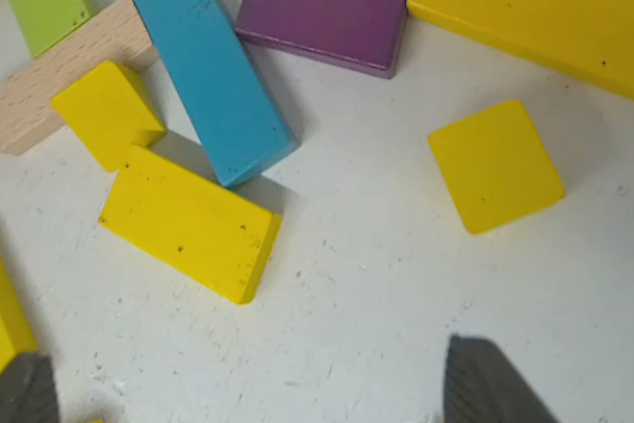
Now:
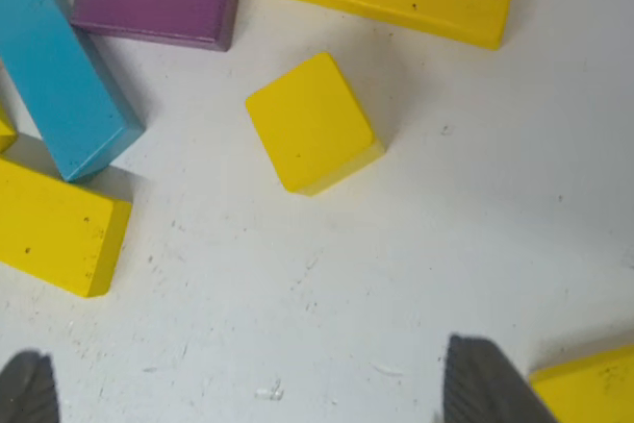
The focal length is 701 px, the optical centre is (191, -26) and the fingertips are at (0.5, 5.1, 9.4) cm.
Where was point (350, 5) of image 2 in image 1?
[530, 53]
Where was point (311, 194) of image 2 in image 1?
[477, 235]
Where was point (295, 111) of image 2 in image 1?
[481, 155]
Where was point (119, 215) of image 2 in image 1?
[273, 226]
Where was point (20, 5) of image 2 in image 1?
[182, 5]
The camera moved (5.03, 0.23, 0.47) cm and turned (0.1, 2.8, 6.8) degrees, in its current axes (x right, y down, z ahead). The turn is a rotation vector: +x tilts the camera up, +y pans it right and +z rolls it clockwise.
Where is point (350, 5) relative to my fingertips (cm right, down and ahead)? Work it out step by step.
In image 1: (530, 53)
Lens distortion: small
Corrected for the turn = (530, 53) rotated by (-0.1, -2.8, -6.8) degrees = (496, 15)
Parallax in x = 496 − 350 = 146 px
Pixels from centre = 496 − 191 = 305 px
Depth = (focal length × move right − pixels from centre × move ahead) / parallax = (701 × 5.03 − 305 × 0.47) / 146 = (3526.03 − 143.35) / 146 = 3382.68 / 146 = 23.2 cm
Right of the camera = (x − centre x) × depth / focal length = (350 − 191) × 23.2 / 701 = 5.3 cm
Down from the camera = (y − centre y) × depth / focal length = (5 − (-26)) × 23.2 / 701 = 1.0 cm
Offset = (right, down, depth) − fingertips = (5.3, 1.0, 23.2) − (0.5, 5.1, 9.4) = (4.8, -4.1, 13.8) cm
Between the fingers? no
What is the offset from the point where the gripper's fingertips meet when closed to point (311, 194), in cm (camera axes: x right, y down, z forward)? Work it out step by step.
In image 1: (477, 235)
Lens distortion: small
Corrected for the turn = (477, 235) rotated by (-0.1, -2.8, -6.8) degrees = (466, 198)
Parallax in x = 466 − 311 = 155 px
Pixels from centre = 466 − 191 = 275 px
Depth = (focal length × move right − pixels from centre × move ahead) / parallax = (701 × 5.03 − 275 × 0.47) / 155 = (3526.03 − 129.25) / 155 = 3396.78 / 155 = 21.9 cm
Right of the camera ≈ 3.7 cm
Down from the camera ≈ 6.4 cm
Offset = (right, down, depth) − fingertips = (3.7, 6.4, 21.9) − (0.5, 5.1, 9.4) = (3.2, 1.3, 12.5) cm
Between the fingers? no
